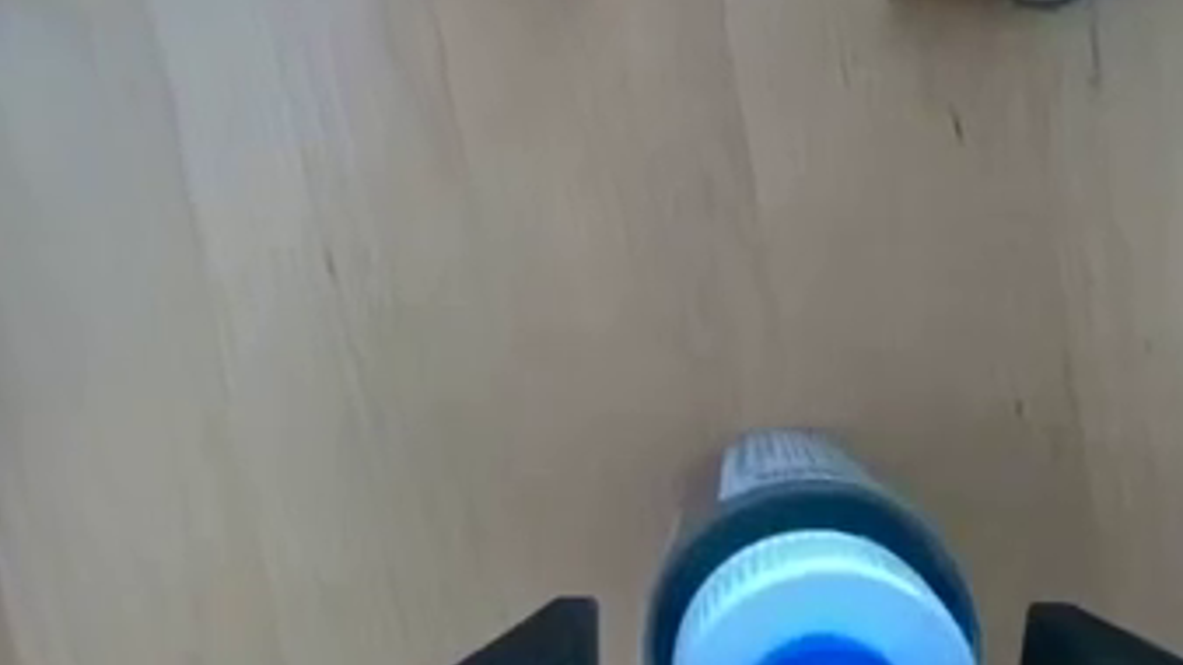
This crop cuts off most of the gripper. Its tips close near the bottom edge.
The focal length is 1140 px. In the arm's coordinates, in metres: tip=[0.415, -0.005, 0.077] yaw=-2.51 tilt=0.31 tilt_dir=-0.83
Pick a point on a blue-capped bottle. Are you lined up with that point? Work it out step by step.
Blue-capped bottle: at (813, 628)
Going straight down, the gripper lands at: (808, 649)
Offset right in the image ≈ -0.001 m
Offset up in the image ≈ 0.004 m
Image right, in the arm's axes = (cos(yaw), sin(yaw)) = (cos(-2.51), sin(-2.51)) = (-0.807, -0.590)
Image up, in the arm's axes = (-sin(yaw), cos(yaw)) = (0.590, -0.807)
Move = offset right × image right + offset up × image up = -0.001 × (-0.807, -0.590) + 0.004 × (0.590, -0.807) = (0.003, -0.003) m
New position = tip + move = (0.415, -0.005) + (0.003, -0.003) = (0.418, -0.008) m
Distance to move = √(0.003² + (-0.003)²) = 0.004 m
Lined up (within 0.02 m)? 0.004 < 0.02, so yes
